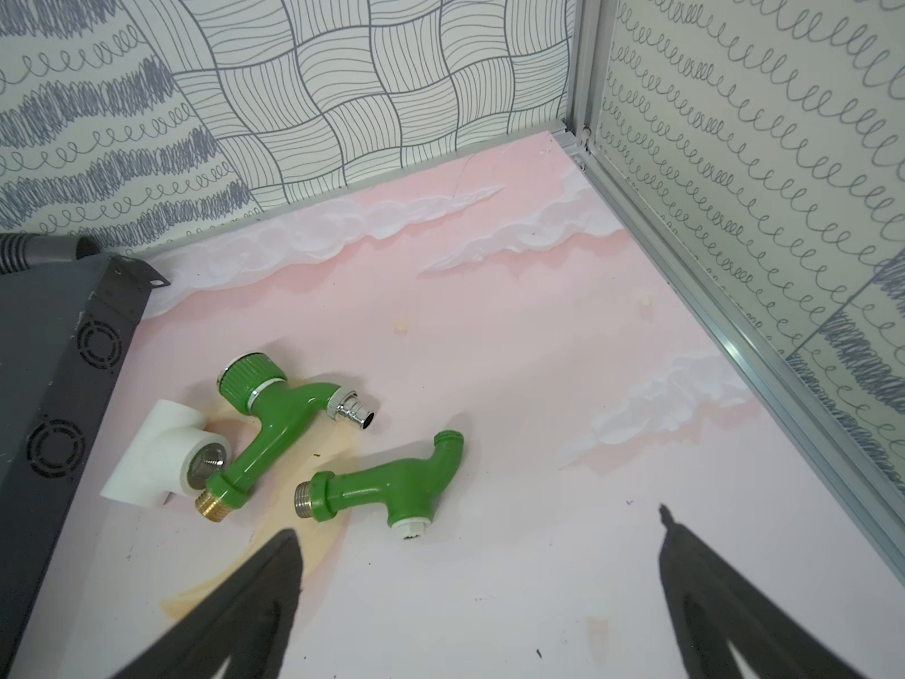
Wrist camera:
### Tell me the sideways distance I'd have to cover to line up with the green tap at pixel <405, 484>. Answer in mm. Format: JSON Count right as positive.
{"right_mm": -45}

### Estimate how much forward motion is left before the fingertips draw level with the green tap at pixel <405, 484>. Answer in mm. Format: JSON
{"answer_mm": 106}

